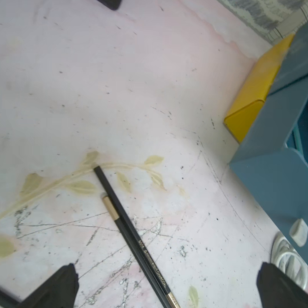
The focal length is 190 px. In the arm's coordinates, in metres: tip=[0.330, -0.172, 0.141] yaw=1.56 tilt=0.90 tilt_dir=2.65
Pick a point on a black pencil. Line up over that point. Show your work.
Black pencil: at (136, 243)
Where the gripper would land: (106, 252)
Offset right in the picture ≈ 0.029 m
Offset up in the picture ≈ 0.008 m
Picture right, in the arm's axes = (cos(yaw), sin(yaw)) = (cos(1.56), sin(1.56)) = (0.011, 1.000)
Picture up, in the arm's axes = (-sin(yaw), cos(yaw)) = (-1.000, 0.011)
Move = offset right * picture right + offset up * picture up = 0.029 * (0.011, 1.000) + 0.008 * (-1.000, 0.011) = (-0.008, 0.029) m
New position = tip + move = (0.330, -0.172) + (-0.008, 0.029) = (0.322, -0.143) m
Length of the move = sqrt((-0.008)^2 + 0.029^2) = 0.030 m
Lined up already (within 0.02 m)? 0.030 >= 0.02, so no
